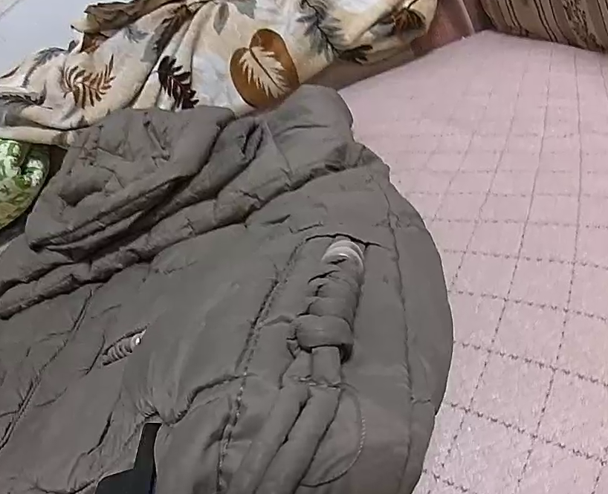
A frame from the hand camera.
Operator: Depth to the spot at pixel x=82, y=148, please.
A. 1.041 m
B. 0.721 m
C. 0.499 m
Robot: C
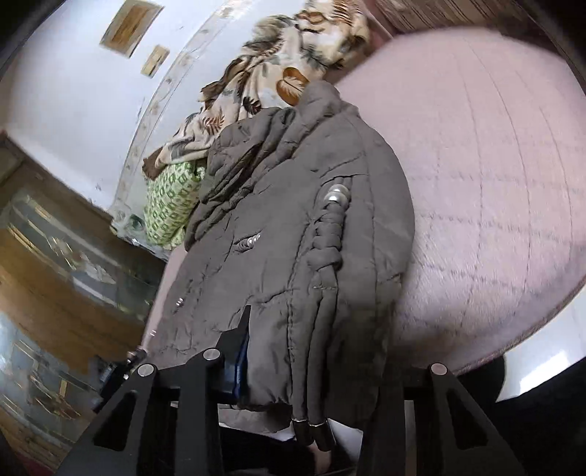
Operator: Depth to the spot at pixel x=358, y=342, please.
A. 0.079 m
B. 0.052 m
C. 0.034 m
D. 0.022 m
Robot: A
